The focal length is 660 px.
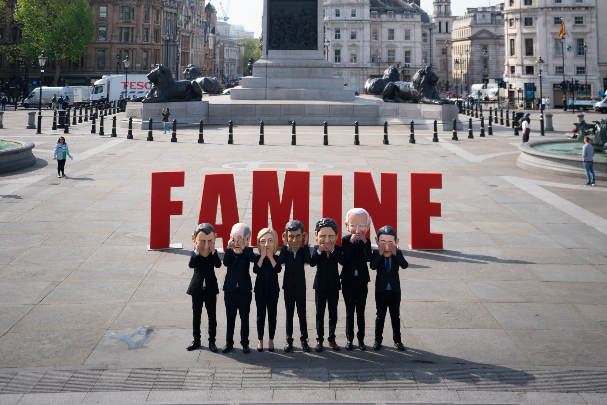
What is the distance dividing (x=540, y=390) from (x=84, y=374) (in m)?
4.41

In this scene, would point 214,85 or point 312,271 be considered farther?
point 214,85

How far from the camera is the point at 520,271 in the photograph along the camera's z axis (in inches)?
397

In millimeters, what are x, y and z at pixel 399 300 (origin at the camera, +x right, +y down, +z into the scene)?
(1043, 1061, 7176)

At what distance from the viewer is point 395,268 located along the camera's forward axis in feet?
23.4

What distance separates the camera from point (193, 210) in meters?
14.4

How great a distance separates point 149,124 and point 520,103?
5395cm

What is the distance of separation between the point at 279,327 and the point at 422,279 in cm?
280

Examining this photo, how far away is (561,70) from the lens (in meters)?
78.9

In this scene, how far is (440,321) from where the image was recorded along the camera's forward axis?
796 cm

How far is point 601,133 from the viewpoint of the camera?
851 inches

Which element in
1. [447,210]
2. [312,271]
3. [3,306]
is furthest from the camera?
[447,210]

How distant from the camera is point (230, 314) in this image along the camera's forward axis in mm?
7047

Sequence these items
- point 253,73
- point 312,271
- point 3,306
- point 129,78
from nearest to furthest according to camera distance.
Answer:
point 3,306 < point 312,271 < point 253,73 < point 129,78

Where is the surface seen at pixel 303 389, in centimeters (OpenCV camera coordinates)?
(0, 176, 621)

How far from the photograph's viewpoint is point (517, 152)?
1030 inches

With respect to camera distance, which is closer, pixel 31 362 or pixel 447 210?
pixel 31 362

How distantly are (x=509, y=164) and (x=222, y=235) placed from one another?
14272 mm

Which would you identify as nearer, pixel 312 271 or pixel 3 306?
pixel 3 306

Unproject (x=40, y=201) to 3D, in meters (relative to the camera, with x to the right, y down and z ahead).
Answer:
(-6.18, -0.03, 15.49)

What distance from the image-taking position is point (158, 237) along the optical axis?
11188 millimetres

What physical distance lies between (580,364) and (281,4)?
1505 inches

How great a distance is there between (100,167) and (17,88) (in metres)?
47.3
